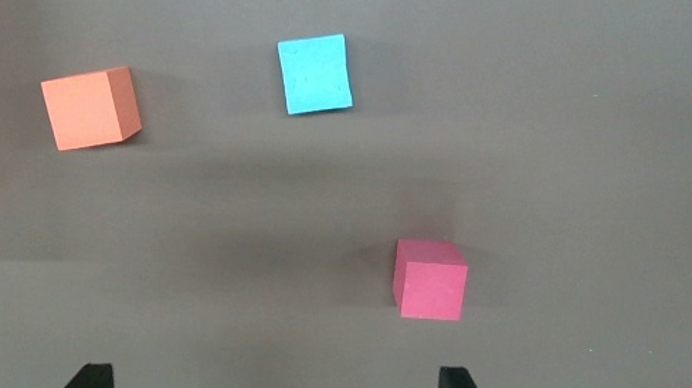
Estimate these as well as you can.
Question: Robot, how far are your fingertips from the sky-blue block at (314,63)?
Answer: About 34.3 cm from the sky-blue block at (314,63).

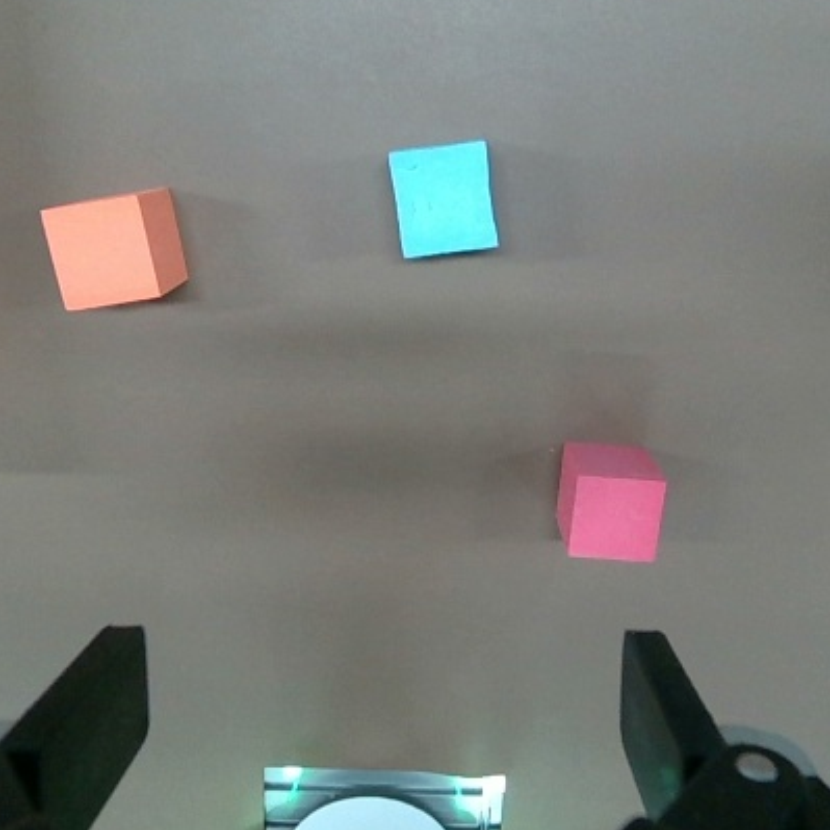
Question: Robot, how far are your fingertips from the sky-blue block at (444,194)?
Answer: About 34.1 cm from the sky-blue block at (444,194).

